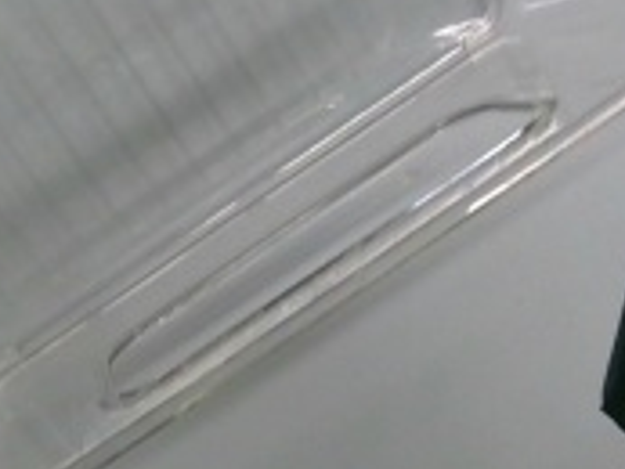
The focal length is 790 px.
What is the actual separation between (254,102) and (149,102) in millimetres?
24

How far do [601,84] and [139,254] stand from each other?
119 mm

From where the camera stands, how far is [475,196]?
0.202 metres

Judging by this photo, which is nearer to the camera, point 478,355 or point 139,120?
point 139,120

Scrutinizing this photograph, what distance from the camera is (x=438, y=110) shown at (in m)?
0.195

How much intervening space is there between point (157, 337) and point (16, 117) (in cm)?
6.0

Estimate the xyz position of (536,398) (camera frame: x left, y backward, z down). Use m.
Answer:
(-0.058, -0.217, 0.044)

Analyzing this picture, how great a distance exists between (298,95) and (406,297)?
0.187 ft

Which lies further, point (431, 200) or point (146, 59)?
point (431, 200)

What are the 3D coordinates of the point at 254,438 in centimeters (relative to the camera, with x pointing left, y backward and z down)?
(1.5, -19.4, 5.1)

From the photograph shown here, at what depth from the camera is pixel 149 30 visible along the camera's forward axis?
0.171 meters

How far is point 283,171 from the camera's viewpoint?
0.186 m

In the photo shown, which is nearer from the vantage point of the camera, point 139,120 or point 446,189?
point 139,120

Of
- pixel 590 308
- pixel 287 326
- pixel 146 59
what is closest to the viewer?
pixel 146 59

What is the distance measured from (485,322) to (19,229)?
11.8 cm

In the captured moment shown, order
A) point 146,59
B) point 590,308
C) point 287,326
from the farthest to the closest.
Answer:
point 590,308, point 287,326, point 146,59

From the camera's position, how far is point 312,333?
19.5 cm

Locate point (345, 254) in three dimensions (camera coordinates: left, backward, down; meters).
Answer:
(-0.007, -0.194, 0.005)

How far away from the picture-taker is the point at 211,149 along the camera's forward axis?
0.180m

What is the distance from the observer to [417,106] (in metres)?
0.193

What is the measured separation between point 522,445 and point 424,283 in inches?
2.19

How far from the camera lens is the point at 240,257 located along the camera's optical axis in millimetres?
186

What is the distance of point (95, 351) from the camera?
179 millimetres
